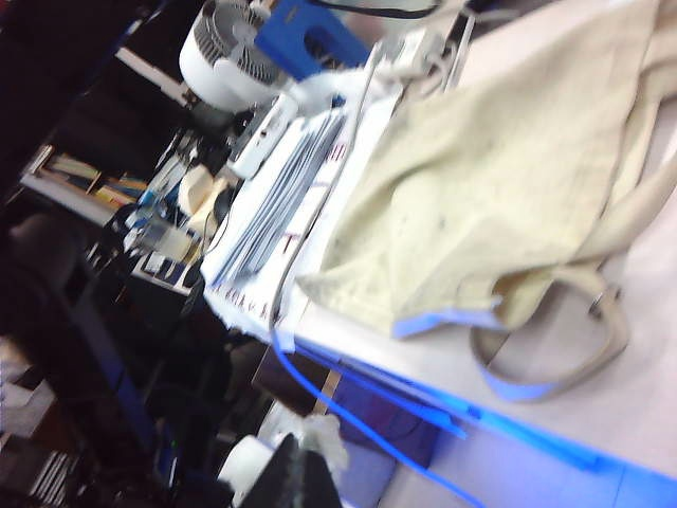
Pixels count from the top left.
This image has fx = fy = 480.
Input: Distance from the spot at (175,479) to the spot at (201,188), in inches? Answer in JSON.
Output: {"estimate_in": 34.3}
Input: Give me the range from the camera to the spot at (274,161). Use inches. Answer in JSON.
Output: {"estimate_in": 31.9}
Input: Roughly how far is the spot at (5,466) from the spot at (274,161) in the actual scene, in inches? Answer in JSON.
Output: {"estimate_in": 120.3}
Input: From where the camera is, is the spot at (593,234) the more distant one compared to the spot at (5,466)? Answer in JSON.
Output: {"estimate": false}
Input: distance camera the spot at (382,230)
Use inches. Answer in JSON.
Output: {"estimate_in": 21.8}
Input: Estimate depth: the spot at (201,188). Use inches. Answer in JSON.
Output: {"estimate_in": 49.4}
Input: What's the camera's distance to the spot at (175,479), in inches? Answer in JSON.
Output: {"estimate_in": 20.0}
